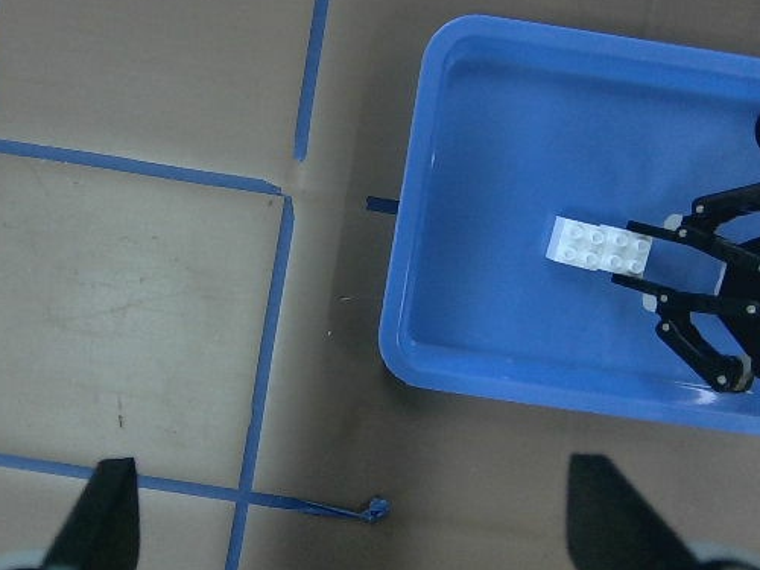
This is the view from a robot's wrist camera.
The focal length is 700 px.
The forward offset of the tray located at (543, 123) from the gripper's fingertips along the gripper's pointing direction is 14.4 in.
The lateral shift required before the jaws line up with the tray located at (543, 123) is 6.5 in right.
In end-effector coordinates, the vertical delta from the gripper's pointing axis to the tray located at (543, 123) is 3.3 in up.
